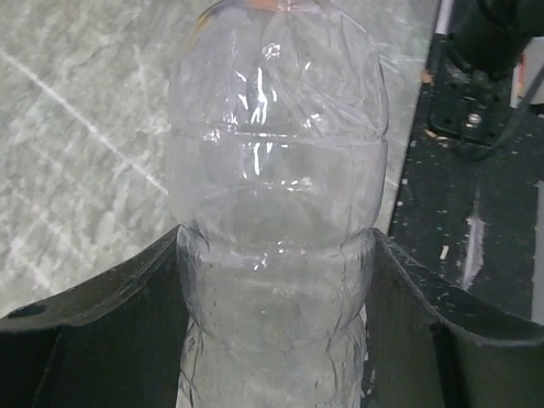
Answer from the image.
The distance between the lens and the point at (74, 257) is 32.5 cm.
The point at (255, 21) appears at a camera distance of 9.9 cm.
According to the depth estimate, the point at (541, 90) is 38.6 cm from the camera.
